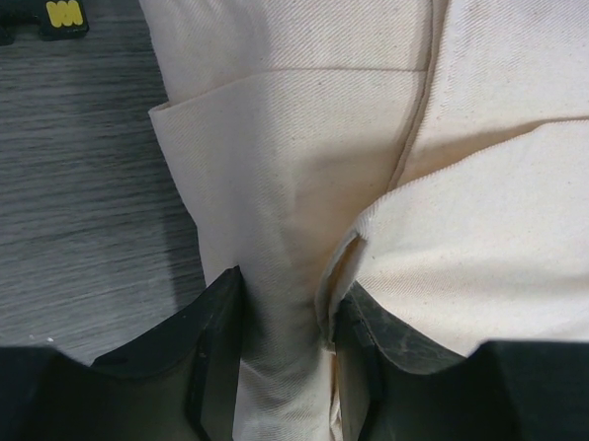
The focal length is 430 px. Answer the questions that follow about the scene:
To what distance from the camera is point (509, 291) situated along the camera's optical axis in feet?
0.626

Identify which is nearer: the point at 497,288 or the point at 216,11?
the point at 216,11

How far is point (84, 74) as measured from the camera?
0.477ft

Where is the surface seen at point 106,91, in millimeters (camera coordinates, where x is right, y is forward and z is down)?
(-66, 150, -45)

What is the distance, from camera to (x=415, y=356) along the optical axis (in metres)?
0.072

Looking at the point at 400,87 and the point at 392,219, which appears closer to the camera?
the point at 400,87

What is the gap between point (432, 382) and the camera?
1.83 inches

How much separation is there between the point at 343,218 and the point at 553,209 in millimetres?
112

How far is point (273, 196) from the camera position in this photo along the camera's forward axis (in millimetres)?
110

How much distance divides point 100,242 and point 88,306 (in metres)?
0.026

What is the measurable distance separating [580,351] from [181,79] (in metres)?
0.112

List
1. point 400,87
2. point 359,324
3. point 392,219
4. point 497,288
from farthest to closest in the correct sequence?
point 497,288
point 392,219
point 400,87
point 359,324

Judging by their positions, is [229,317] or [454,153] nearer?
[229,317]

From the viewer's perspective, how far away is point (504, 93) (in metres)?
0.140

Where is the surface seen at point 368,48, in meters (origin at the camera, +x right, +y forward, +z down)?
(0.019, 0.110, -0.044)

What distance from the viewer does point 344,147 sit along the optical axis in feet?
0.382

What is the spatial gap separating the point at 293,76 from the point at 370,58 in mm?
22

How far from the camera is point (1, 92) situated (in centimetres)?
13.5

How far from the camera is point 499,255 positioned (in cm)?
17.6

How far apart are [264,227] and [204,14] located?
0.056m

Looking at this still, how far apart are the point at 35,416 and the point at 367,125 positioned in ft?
0.334

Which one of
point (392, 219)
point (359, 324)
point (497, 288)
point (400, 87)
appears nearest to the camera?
point (359, 324)

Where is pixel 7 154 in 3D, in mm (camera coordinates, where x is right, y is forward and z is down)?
(-95, 140, -22)
